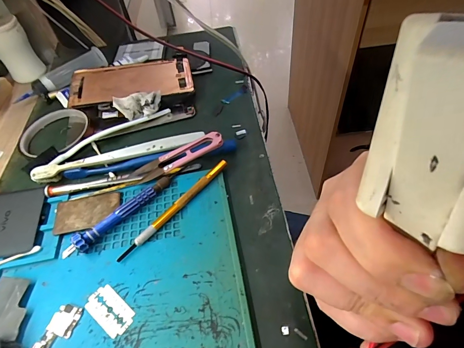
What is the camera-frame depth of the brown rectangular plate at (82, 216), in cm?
28.4
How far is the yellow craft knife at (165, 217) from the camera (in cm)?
27.8
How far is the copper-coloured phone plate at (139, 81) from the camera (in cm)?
39.5
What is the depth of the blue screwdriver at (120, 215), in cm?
27.2
